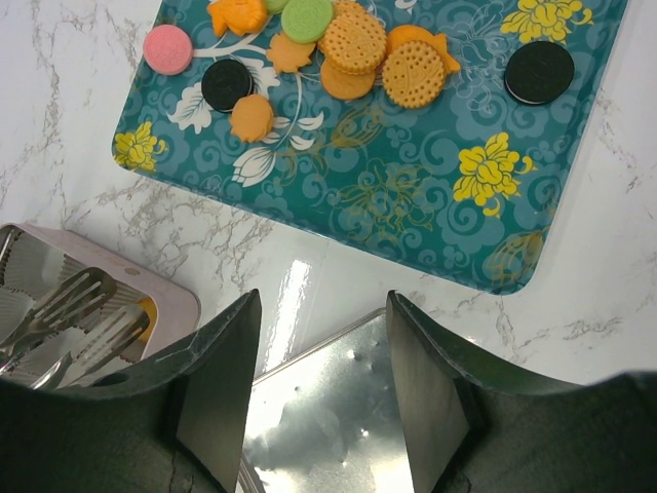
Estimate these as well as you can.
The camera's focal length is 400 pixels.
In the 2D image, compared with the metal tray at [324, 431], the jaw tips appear higher.
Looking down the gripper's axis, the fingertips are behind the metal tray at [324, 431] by 14 mm.
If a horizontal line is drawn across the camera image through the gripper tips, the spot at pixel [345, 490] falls below it.
